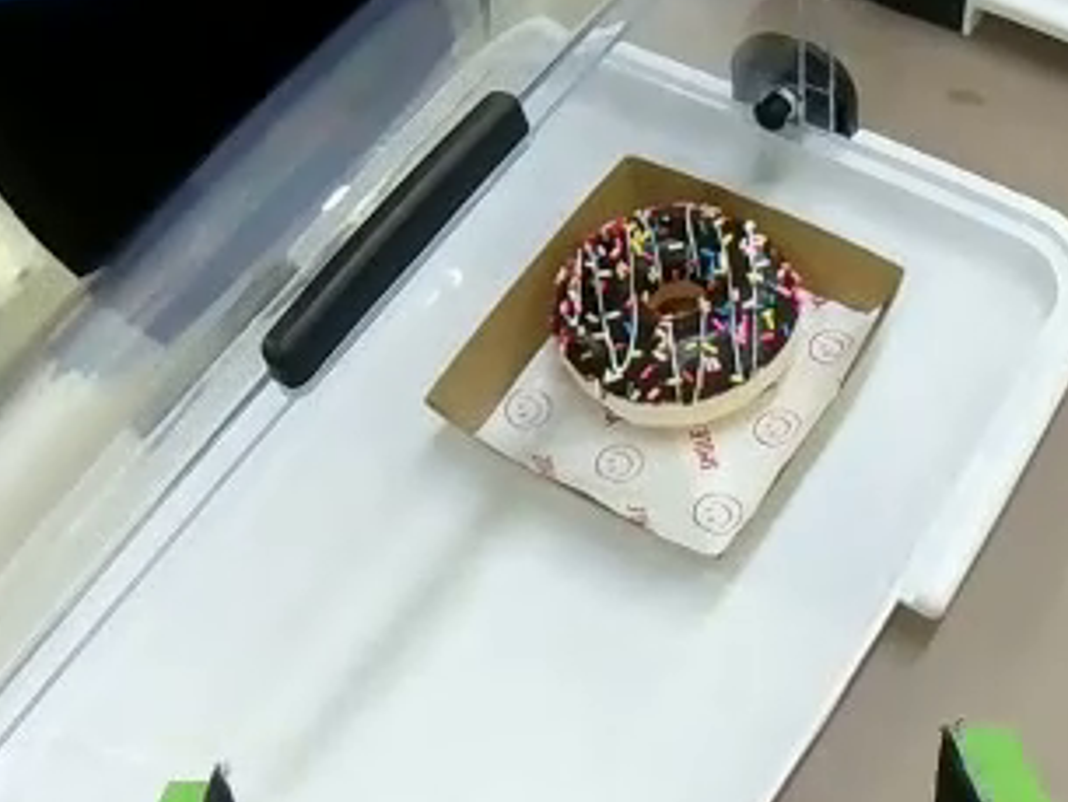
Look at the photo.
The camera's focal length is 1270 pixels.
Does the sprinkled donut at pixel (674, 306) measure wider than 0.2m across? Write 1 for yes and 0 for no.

0

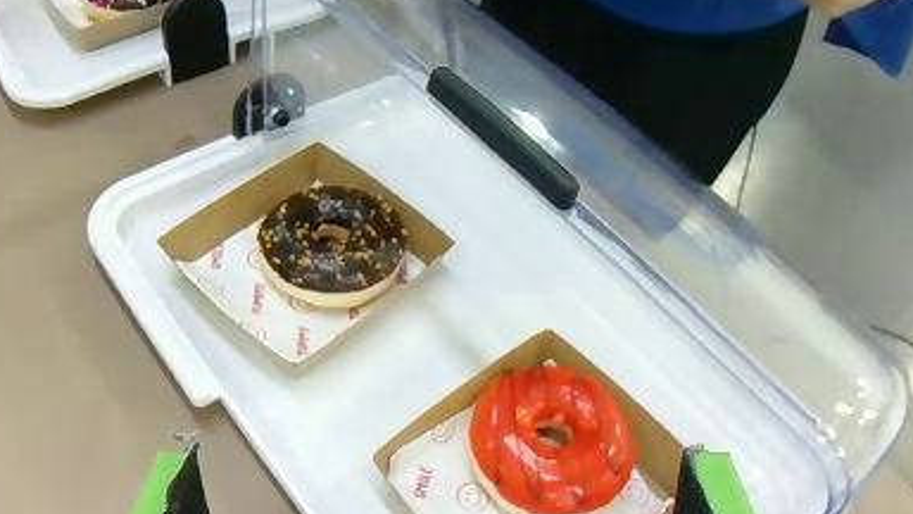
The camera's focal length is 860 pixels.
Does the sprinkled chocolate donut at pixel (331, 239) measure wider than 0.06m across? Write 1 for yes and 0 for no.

1

